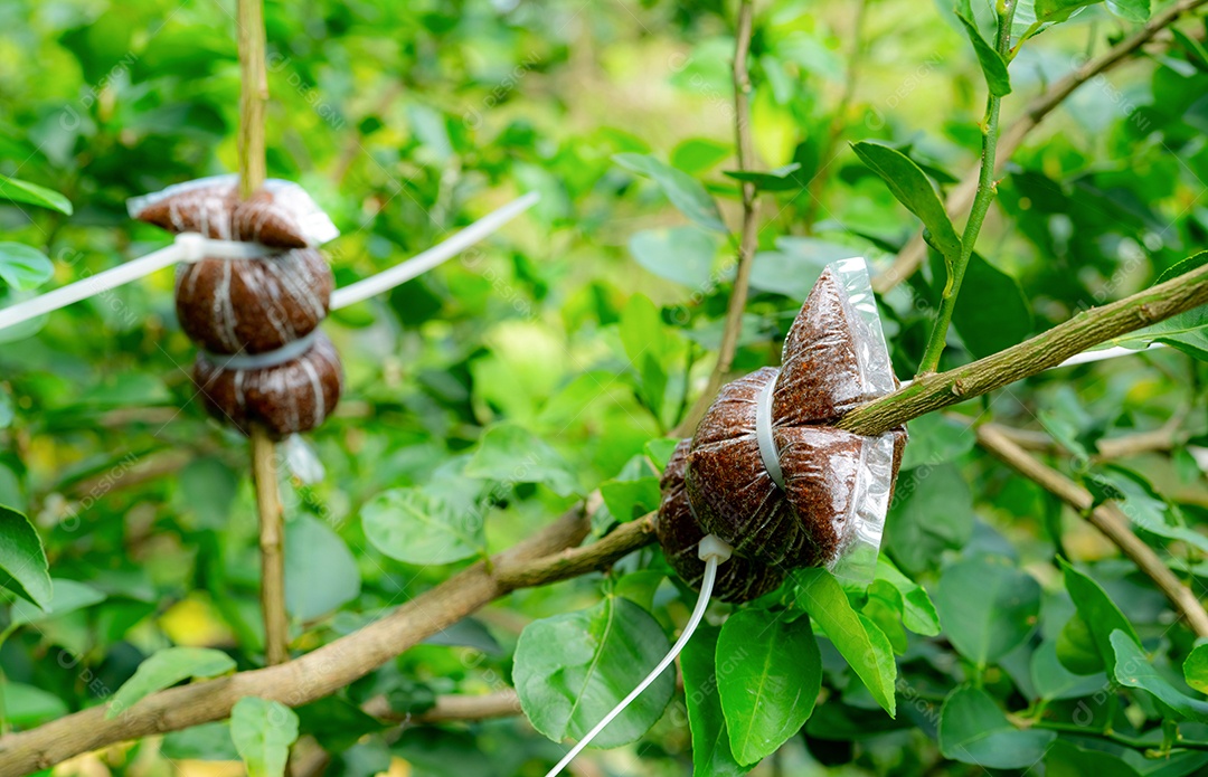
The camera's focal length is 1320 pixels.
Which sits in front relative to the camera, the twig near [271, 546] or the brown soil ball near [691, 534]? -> The brown soil ball.
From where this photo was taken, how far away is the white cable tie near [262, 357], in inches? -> 20.7 in.
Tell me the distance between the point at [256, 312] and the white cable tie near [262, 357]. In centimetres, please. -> 2.3 cm.
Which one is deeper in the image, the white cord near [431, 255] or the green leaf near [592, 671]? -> The white cord.
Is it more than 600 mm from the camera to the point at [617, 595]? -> Nope.
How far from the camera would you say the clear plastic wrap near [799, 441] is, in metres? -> 0.384 m.
